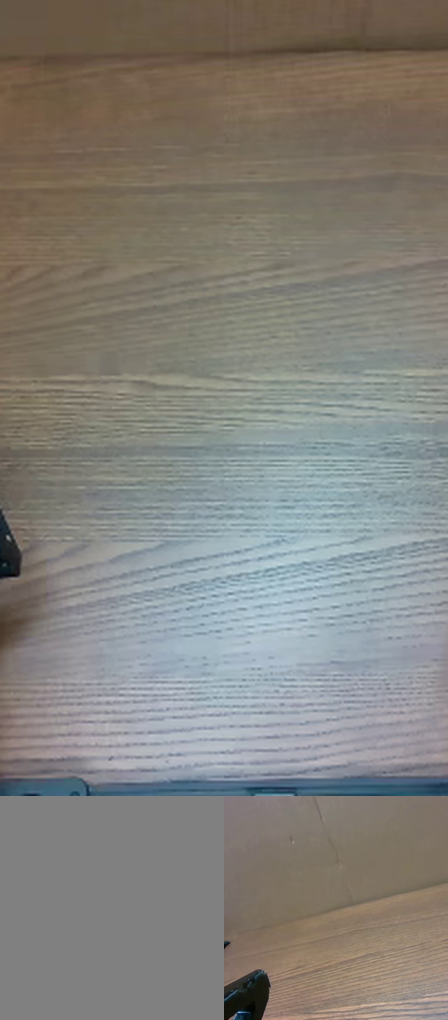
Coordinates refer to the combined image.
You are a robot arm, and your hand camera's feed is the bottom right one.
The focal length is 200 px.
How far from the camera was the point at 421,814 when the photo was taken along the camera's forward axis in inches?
19.60

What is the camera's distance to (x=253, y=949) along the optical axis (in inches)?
24.19

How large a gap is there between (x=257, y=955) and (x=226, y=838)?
336mm

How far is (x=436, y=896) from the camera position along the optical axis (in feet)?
1.672

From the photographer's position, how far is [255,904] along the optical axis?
2.300 feet

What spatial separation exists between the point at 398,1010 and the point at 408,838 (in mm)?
437

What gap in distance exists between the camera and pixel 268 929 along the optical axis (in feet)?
2.352

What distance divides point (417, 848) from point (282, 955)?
0.461 m

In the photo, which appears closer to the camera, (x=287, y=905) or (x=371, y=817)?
(x=371, y=817)

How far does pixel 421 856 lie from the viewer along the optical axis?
0.548m

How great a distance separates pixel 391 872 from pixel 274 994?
0.431m

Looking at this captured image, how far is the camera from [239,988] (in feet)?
0.260

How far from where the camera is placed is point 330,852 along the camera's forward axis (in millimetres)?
582

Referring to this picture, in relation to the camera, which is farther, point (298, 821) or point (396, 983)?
point (298, 821)

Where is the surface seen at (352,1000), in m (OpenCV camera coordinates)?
(0.026, 0.147, 0.319)

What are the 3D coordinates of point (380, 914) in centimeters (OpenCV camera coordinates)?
(12.0, 1.7, 53.2)

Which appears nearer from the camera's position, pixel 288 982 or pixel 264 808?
pixel 288 982
